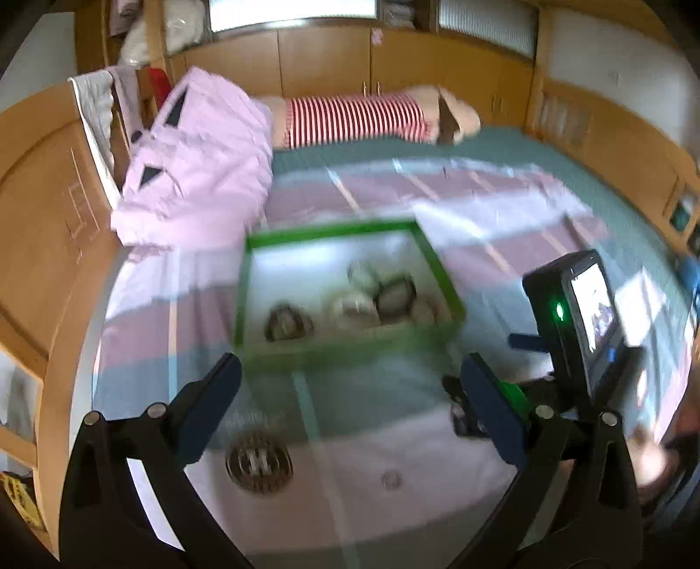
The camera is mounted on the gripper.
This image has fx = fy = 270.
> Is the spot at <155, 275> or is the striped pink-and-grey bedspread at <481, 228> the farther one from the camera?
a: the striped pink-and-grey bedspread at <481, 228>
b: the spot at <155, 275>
a
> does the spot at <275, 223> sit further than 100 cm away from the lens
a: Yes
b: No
b
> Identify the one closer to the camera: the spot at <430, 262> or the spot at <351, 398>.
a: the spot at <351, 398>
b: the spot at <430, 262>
a
